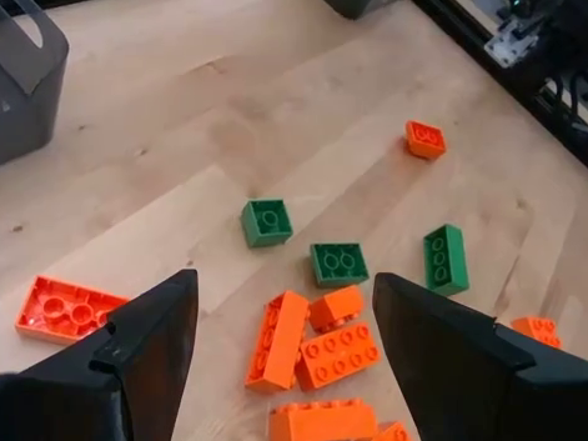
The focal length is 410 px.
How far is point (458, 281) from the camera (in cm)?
36.0
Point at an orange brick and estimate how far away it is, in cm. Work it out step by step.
Location: (336, 309)
Opposite edges: (310, 320), (361, 297)
Apparent size = √((361 − 310)² + (320 − 297)²) = 56 px
Real size ≈ 4.3 cm
Depth = focal length × real size ÷ apparent size = 410 × 4.3 ÷ 56 = 31.5 cm
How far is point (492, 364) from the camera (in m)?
0.061
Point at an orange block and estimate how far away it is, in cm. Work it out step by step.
Location: (270, 377)
Opposite edges: (266, 392), (293, 292)
Apparent size = √((293 − 266)² + (392 − 292)²) = 104 px
Real size ≈ 7.0 cm
Depth = focal length × real size ÷ apparent size = 410 × 7.0 ÷ 104 = 27.6 cm
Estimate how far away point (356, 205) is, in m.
0.400
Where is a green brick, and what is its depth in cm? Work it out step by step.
Location: (445, 250)
Opposite edges: (425, 263), (464, 257)
Apparent size = √((464 − 425)² + (263 − 257)²) = 39 px
Real size ≈ 3.6 cm
Depth = focal length × real size ÷ apparent size = 410 × 3.6 ÷ 39 = 37.8 cm
